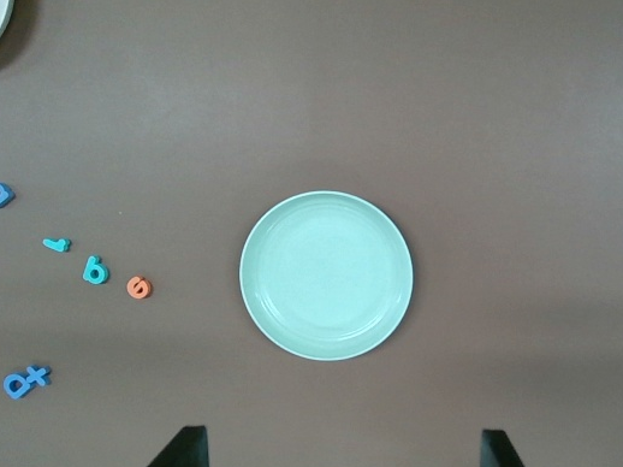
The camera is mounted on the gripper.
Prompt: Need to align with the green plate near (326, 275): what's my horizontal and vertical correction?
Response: Left: 4.8 cm, up: 0.9 cm

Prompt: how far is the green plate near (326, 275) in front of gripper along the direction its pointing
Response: 39.3 cm

